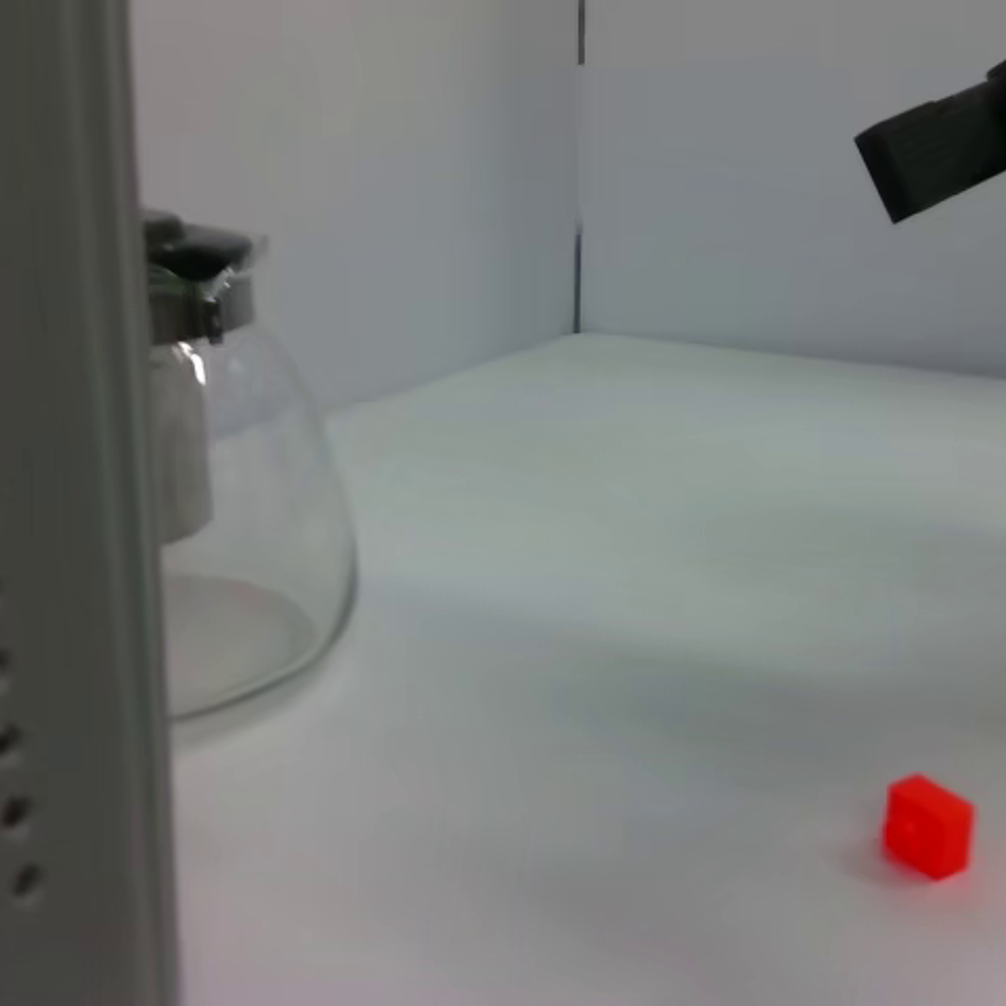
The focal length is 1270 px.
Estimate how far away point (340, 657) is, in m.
0.369
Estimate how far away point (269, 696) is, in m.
0.346
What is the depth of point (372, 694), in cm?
34.8
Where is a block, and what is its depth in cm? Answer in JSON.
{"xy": [931, 822], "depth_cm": 26.7}
